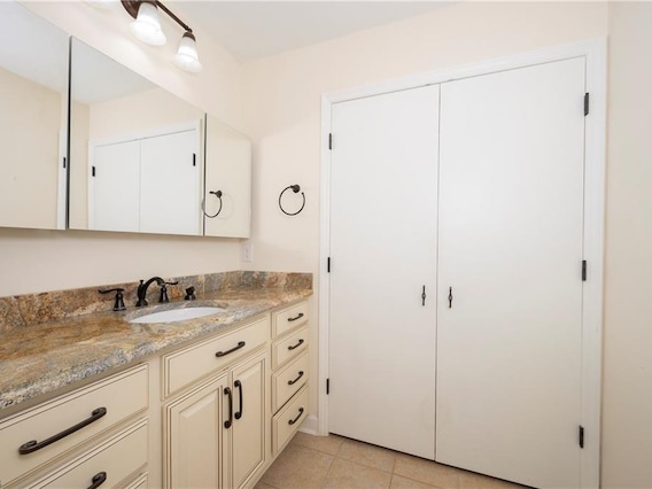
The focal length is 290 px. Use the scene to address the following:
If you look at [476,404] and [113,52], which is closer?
[113,52]

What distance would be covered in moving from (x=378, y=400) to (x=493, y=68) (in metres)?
1.97

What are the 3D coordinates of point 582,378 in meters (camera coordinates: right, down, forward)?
(1.22, 0.64, 1.39)

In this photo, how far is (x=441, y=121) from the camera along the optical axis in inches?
63.9

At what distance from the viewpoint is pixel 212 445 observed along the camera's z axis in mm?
1071

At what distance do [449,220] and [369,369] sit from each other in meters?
1.00

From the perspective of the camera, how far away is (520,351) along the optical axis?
4.87ft

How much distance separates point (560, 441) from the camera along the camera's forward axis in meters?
1.43

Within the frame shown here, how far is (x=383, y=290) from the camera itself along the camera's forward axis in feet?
5.69

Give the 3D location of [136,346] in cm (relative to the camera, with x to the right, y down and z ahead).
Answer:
(-53, 29, 79)

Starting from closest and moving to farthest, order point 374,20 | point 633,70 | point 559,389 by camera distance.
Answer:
point 633,70, point 559,389, point 374,20

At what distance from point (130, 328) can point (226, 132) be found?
4.43 feet

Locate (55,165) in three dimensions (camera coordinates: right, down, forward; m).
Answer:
(-1.00, -0.29, 1.03)

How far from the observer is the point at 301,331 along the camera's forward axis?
176 centimetres

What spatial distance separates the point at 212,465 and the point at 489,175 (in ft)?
6.00

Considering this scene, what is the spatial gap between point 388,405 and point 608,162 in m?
1.68

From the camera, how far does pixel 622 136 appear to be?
1.25 meters

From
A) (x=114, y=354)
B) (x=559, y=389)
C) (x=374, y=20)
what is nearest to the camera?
(x=114, y=354)

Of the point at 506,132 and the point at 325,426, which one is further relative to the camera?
the point at 325,426

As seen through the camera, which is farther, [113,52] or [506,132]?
[506,132]

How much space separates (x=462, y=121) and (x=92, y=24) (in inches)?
70.8

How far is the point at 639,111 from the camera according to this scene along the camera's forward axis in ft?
3.69

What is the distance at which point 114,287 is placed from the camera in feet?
4.18
